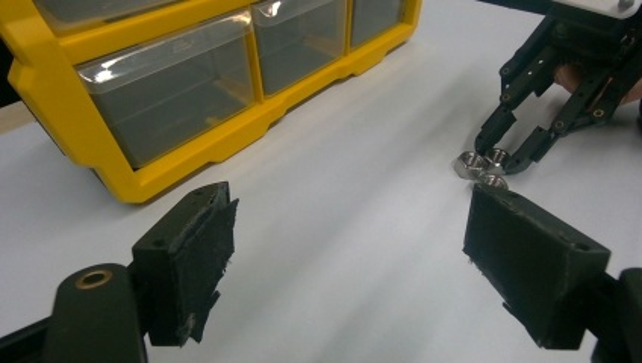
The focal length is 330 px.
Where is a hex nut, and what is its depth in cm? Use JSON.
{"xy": [471, 164], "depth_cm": 26.3}
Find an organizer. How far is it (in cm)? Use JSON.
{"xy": [156, 82], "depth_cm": 21.1}
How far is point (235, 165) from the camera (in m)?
0.275
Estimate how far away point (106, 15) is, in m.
0.173
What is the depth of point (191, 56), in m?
0.210
